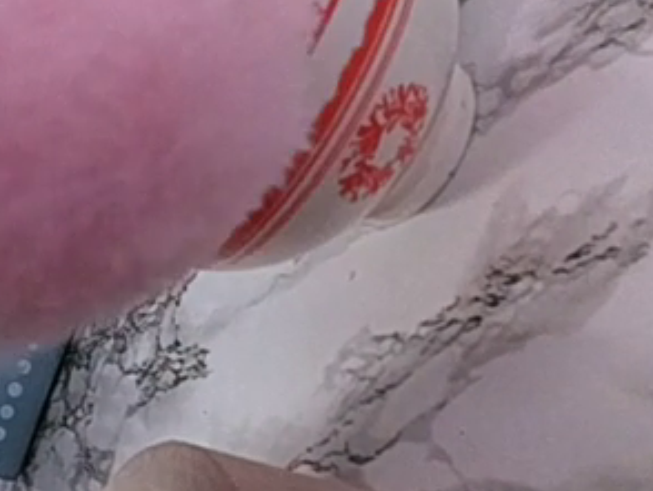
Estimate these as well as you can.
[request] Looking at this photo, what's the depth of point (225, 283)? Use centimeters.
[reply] Close to 27.5 cm.
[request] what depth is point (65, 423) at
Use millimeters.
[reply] About 383 mm from the camera.
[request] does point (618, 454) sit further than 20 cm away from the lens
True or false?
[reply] false
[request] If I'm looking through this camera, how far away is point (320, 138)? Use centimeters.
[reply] Roughly 13.9 cm from the viewpoint.
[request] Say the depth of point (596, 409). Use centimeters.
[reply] Roughly 12.4 cm from the viewpoint.
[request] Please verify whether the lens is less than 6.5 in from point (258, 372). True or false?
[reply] false
